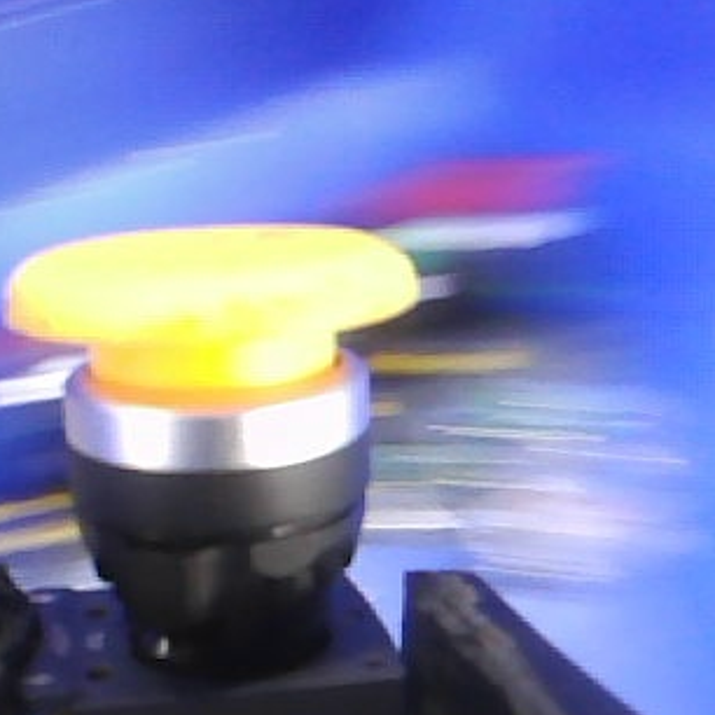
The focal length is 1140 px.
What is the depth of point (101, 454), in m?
0.096
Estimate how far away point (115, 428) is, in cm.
9.5
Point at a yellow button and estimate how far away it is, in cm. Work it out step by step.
Location: (183, 311)
Edge pixels: (8, 321), (414, 299)
Span in pixels = sqrt((414 - 8)^2 + (321 - 299)^2) = 407 px
Actual span ≈ 3.4 cm
Distance = focal length * actual span / span in pixels = 1140 * 3.4 / 407 = 9.5 cm
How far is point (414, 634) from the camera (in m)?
0.104
